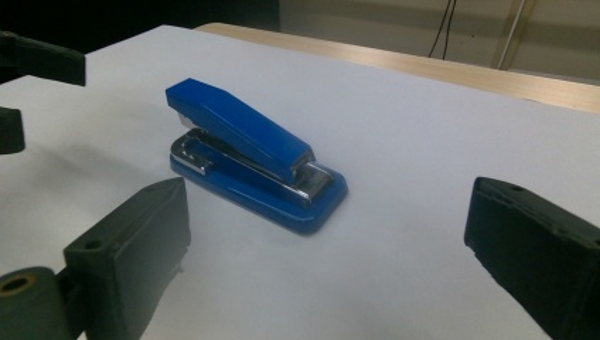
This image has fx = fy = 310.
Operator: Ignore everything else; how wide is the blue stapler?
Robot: 0.059 m
